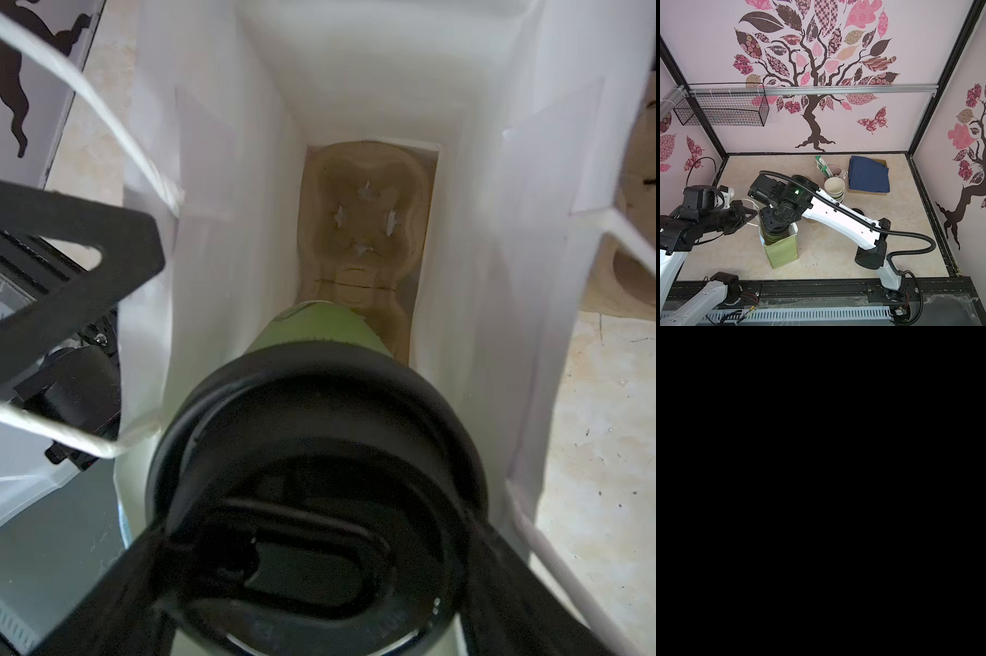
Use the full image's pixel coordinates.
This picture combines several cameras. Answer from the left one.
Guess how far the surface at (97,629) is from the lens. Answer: approx. 0.061 metres
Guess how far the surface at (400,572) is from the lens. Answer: approx. 0.082 metres
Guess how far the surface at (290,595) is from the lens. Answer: approx. 0.082 metres
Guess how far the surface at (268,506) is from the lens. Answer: approx. 0.076 metres
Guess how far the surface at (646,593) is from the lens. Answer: approx. 0.337 metres
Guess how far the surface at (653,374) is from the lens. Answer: approx. 0.317 metres
